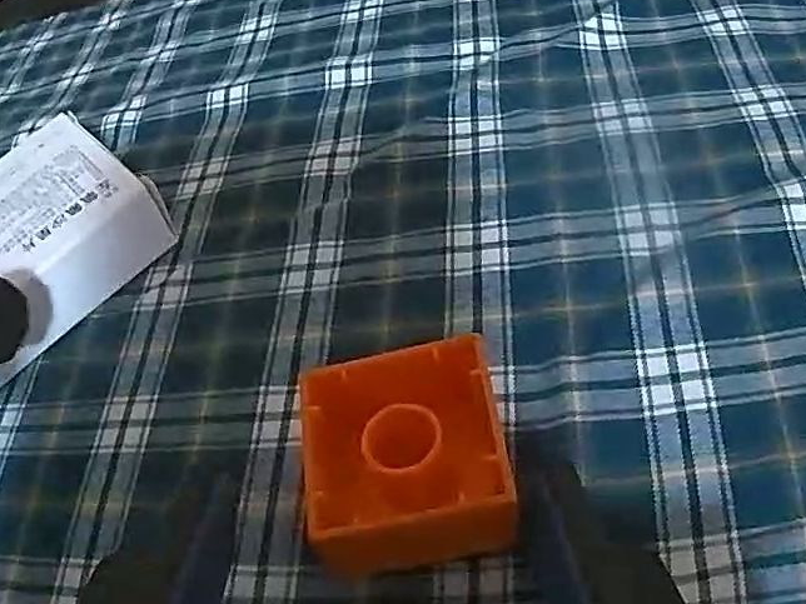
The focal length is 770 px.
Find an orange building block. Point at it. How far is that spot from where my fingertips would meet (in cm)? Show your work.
Where the fingertips would meet: at (391, 495), depth ≈ 12.9 cm
Orange building block: at (403, 439), depth ≈ 12.2 cm
Forward = object depth - fingertip depth = 12.2 - 12.9 = -0.7 cm
Right of the fingertips ≈ 0.2 cm
Down from the fingertips ≈ -1.1 cm
Total distance = √(forward² + right² + down²) = √((-0.7)² + 0.2² + (-1.1)²) = 1.3 cm
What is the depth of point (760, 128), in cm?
17.4
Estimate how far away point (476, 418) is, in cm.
12.1
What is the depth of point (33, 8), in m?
0.34
